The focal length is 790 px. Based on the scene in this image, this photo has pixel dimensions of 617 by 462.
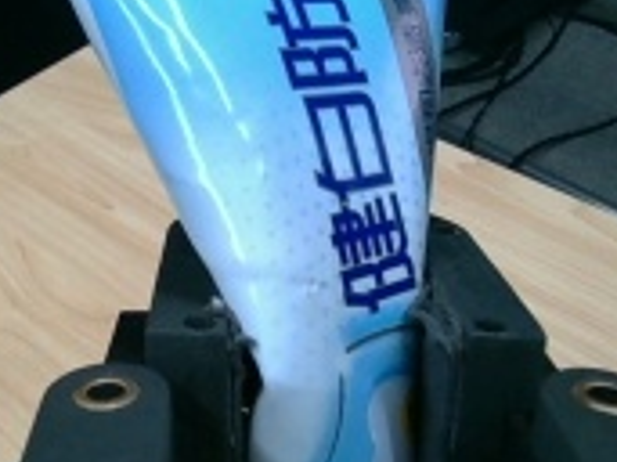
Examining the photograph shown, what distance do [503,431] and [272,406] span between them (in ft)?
0.077

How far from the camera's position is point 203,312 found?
0.271 feet

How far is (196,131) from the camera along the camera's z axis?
8.0cm

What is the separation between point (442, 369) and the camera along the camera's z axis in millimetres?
82

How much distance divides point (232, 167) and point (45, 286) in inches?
15.52

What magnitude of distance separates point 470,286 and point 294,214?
0.022 metres

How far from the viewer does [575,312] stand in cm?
41.4

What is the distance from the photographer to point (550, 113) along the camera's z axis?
1.619m

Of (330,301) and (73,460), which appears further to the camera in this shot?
(330,301)

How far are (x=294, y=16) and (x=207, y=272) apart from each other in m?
0.030

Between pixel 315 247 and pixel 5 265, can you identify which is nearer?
pixel 315 247

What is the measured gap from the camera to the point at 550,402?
7.4 centimetres

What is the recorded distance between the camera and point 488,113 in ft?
5.353

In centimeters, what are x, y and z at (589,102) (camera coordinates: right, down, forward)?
(56.5, -25.8, 163.7)

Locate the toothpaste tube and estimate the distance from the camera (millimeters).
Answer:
(279, 117), 81 millimeters

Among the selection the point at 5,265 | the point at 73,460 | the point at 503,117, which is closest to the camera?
the point at 73,460

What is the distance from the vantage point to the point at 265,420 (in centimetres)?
8.2

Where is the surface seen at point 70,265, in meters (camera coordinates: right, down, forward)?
(-0.142, 0.020, 0.457)
